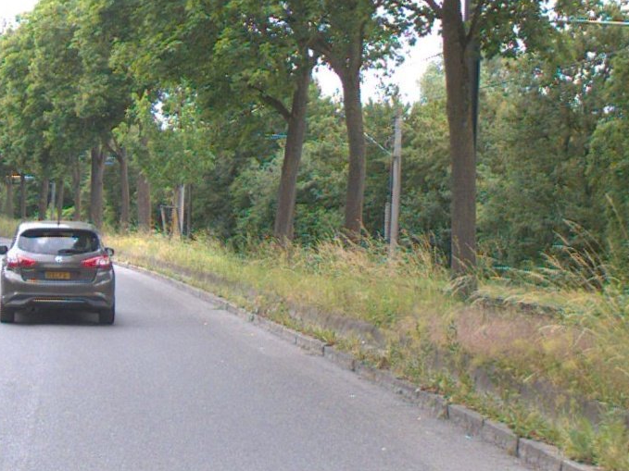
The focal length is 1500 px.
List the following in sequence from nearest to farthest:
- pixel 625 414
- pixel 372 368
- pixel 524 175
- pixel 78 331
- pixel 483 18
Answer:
pixel 625 414 < pixel 372 368 < pixel 78 331 < pixel 483 18 < pixel 524 175

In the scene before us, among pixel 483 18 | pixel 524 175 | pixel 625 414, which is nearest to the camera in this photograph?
pixel 625 414

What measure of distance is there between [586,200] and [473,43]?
3156 centimetres

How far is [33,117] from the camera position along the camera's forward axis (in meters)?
71.4

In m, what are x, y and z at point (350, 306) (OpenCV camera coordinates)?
(0.47, 0.90, 20.01)

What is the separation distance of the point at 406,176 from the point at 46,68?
61.7 feet

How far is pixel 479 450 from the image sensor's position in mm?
10742

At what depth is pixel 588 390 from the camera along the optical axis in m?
10.9

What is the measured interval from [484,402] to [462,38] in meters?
12.2

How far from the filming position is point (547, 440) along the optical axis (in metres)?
10.5

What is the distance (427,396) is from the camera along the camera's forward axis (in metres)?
13.4

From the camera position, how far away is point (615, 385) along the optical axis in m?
10.5

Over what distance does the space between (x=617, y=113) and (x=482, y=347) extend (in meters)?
42.1

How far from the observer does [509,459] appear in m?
10.4

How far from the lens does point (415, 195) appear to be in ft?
225

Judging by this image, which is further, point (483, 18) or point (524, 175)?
point (524, 175)

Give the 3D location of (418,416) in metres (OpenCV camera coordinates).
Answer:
(0.85, 1.43, 12.54)

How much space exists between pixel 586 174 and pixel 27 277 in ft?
122

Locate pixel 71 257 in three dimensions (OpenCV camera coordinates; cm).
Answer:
(-355, 31, 2167)

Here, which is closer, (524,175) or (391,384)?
(391,384)

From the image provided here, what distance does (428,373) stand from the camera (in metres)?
14.0

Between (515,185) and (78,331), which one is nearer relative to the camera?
(78,331)

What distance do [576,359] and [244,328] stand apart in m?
12.1
